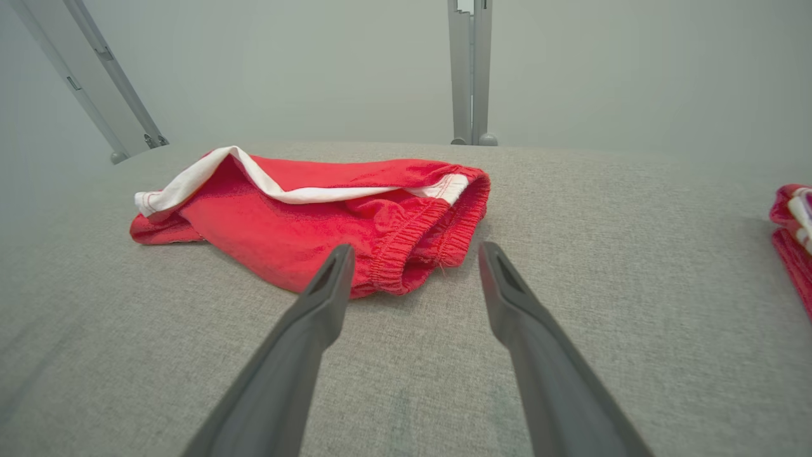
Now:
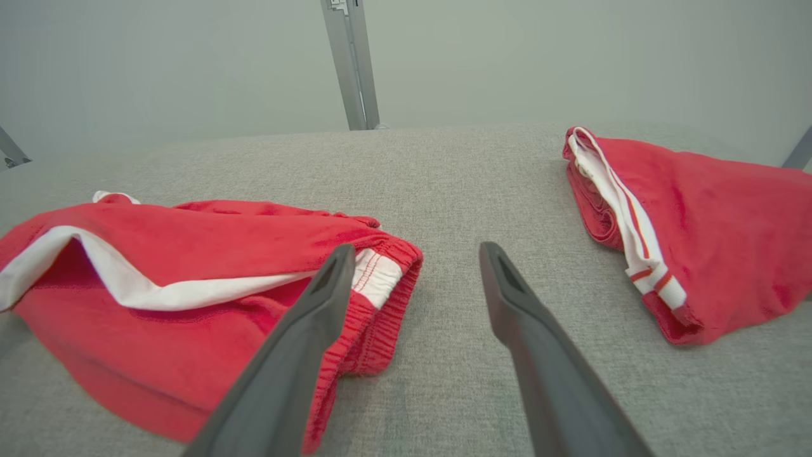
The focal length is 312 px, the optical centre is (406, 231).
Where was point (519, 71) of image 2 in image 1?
[667, 86]
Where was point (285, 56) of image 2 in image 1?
[400, 57]
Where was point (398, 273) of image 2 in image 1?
moved
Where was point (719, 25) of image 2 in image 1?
out of view
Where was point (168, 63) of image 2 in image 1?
[288, 59]
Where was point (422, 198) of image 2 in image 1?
[582, 249]
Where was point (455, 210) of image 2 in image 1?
[629, 274]
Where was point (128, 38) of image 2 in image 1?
[255, 33]
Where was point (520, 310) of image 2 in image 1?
on the gripper
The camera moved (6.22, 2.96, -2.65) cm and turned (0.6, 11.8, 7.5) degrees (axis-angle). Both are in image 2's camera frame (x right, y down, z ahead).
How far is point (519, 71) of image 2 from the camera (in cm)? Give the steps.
Match in image 1: (667, 86)
Lens distortion: too large to triangulate
Estimated depth ≈ 58.0 cm
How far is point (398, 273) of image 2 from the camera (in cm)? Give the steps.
Match in image 1: it moved, so can't triangulate
Estimated depth ≈ 15.0 cm
